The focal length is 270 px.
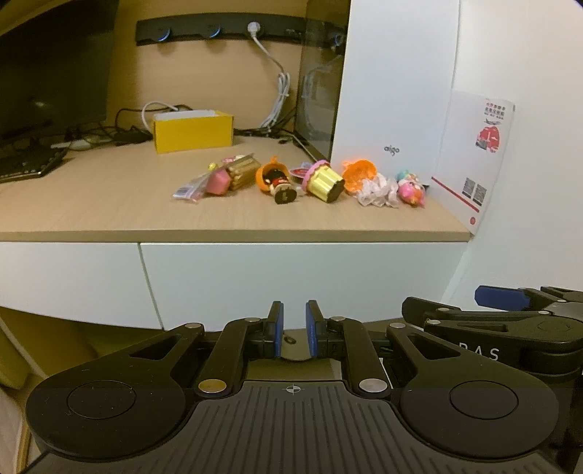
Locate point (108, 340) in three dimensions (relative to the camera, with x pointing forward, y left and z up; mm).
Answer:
(626, 549, -294)

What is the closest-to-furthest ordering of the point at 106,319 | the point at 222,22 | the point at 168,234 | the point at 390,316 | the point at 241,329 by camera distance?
the point at 241,329 < the point at 168,234 < the point at 106,319 < the point at 390,316 < the point at 222,22

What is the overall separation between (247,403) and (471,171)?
440 mm

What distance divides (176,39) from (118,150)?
36.0 cm

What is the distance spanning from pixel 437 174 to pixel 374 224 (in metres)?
0.21

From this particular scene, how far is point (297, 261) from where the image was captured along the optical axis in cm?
33.2

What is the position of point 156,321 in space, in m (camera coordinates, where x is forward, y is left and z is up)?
(0.353, 0.205, -0.120)

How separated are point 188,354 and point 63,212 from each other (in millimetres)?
383

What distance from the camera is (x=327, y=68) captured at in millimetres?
415

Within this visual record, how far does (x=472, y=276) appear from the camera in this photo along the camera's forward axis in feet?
1.20

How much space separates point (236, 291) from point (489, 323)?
0.971 ft

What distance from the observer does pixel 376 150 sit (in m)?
0.42

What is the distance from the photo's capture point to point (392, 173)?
0.44m

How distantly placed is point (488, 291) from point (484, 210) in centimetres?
20.8

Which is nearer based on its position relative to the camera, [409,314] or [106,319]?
[409,314]

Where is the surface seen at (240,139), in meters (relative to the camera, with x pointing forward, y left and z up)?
(0.718, 0.153, 0.279)

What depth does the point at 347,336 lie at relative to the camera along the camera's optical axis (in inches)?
3.42

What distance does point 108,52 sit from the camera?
45.4cm

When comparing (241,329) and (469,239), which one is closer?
(241,329)

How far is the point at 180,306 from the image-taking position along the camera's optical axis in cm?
34.4

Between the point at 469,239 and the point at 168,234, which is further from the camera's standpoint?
the point at 469,239

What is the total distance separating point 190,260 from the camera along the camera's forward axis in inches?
12.10

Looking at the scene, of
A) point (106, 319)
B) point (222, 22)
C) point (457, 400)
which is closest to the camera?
point (457, 400)
